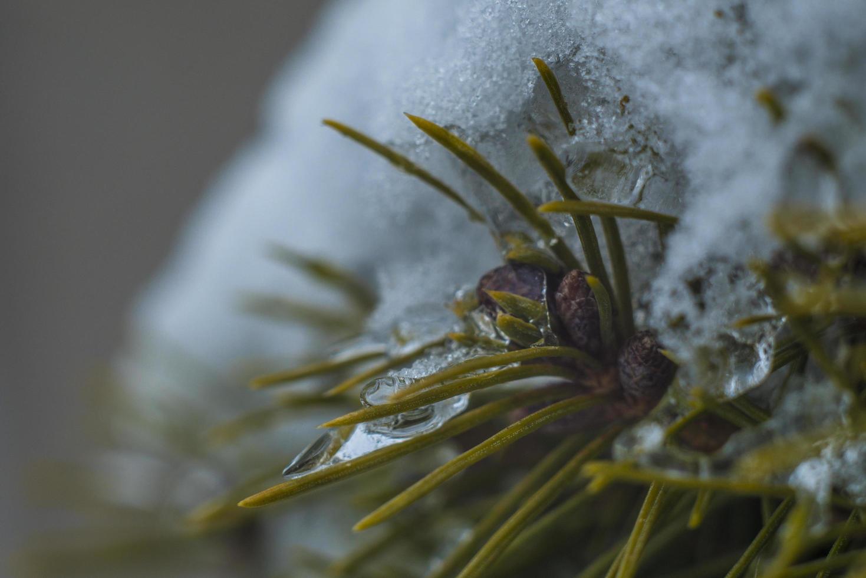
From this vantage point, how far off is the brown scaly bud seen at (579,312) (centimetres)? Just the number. 7.0
